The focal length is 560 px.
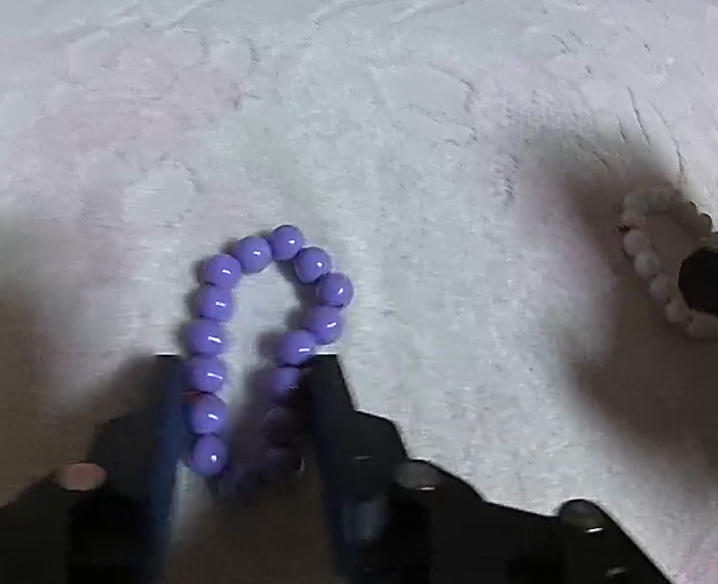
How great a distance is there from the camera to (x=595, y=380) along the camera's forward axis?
0.151 metres

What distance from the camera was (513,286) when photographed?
159 mm

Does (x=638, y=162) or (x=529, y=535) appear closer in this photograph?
(x=529, y=535)

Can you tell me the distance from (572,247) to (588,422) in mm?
58

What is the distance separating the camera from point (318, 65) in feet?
0.609

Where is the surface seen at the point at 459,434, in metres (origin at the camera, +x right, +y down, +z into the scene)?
(0.025, 0.035, 0.133)

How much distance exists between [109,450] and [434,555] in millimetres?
53

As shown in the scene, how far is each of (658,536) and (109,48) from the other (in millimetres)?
235

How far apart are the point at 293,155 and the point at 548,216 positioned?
3.38 inches

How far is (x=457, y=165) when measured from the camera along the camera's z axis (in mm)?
177

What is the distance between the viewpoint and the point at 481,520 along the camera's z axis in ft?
0.248

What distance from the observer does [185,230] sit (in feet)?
0.464

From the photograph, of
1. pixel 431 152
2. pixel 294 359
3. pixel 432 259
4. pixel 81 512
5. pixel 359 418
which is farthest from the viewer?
pixel 431 152

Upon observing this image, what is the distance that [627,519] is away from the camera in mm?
133

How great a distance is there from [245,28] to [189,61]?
1.18 inches

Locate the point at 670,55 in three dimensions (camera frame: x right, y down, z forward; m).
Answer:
(0.202, -0.136, 0.289)

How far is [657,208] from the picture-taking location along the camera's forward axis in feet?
0.655

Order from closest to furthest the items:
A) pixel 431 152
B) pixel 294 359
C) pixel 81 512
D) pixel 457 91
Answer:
pixel 81 512, pixel 294 359, pixel 431 152, pixel 457 91

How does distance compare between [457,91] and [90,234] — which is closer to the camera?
[90,234]

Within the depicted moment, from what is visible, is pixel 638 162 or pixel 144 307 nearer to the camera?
pixel 144 307

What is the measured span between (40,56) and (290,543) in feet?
0.568

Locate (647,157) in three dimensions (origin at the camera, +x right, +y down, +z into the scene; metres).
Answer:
(0.128, -0.053, 0.216)

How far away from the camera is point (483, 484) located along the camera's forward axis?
0.128 metres
